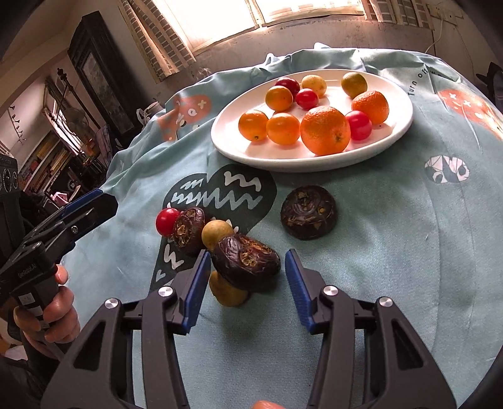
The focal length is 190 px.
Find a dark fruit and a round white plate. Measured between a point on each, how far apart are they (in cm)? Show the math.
Dark fruit: pixel (308, 210), depth: about 12.7 cm
Round white plate: pixel (297, 161), depth: about 13.4 cm
Gap across the image: about 3.6 cm
Depth gap = 13.4 - 12.7 = 0.7 cm
Straight-line distance = sqrt(gap across the image^2 + depth gap^2) = sqrt(3.6^2 + 0.7^2) = 3.7 cm
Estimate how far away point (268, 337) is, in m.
0.10
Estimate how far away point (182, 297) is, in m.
0.07
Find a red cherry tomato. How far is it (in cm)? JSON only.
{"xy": [360, 125], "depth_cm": 14.5}
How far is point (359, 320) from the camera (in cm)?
6.1
